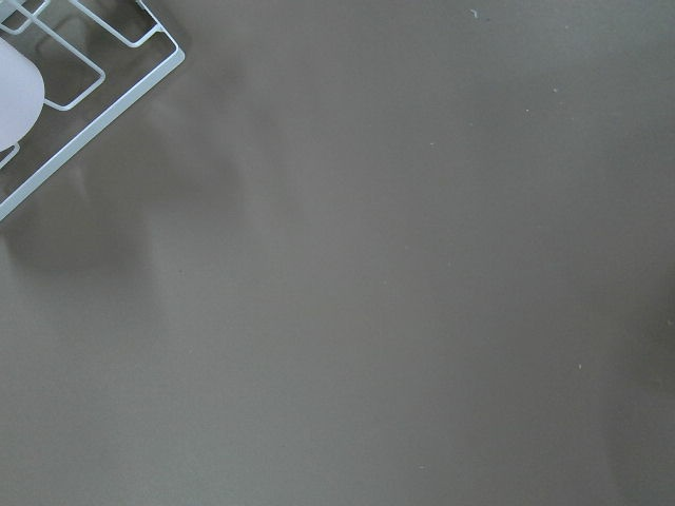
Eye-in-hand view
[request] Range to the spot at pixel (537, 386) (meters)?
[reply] The spot at pixel (537, 386) sits about 0.353 meters away.
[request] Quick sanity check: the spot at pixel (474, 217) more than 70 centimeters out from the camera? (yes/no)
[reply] No.
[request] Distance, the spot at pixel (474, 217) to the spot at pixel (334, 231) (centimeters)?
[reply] 10.3 centimeters or so.
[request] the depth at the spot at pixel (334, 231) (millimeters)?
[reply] It's 368 millimeters away.
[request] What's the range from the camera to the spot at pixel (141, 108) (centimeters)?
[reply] 38.3 centimeters.
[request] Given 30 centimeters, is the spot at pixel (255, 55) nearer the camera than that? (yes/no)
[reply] No.
